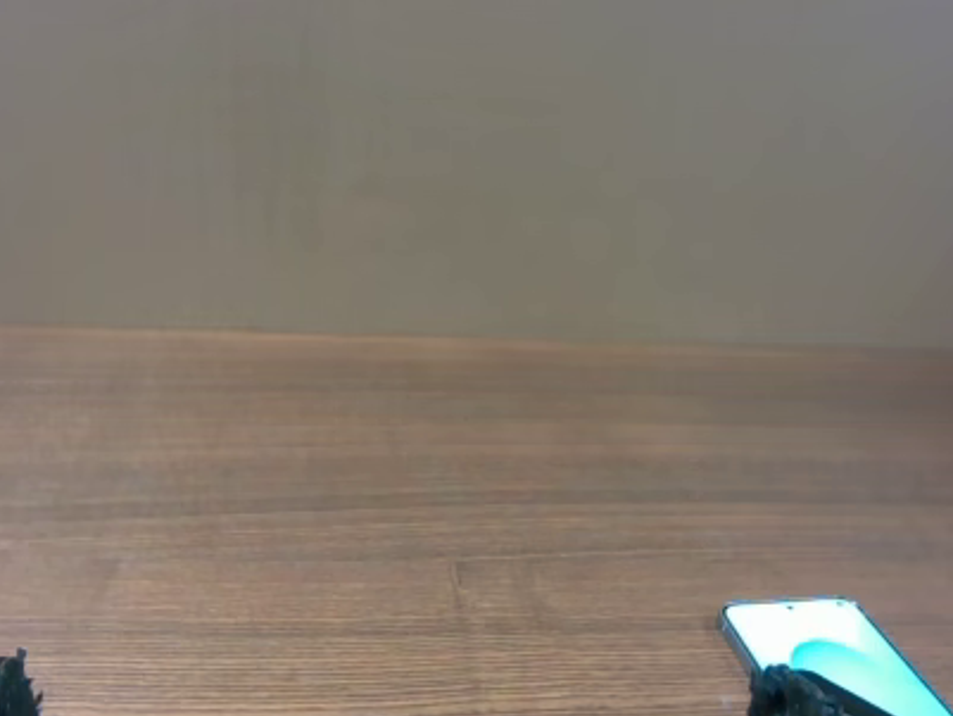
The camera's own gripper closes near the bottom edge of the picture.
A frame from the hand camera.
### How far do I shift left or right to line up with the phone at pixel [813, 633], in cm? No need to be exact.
It comes to 18 cm right.

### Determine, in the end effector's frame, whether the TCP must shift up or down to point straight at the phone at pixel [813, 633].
Move down.

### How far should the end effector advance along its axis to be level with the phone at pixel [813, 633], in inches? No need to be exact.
The phone at pixel [813, 633]: 8 in.

